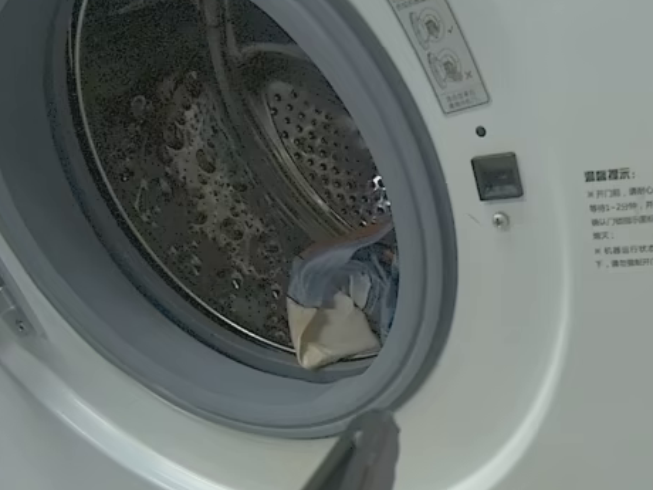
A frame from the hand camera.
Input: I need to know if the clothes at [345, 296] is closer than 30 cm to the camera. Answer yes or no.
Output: No.
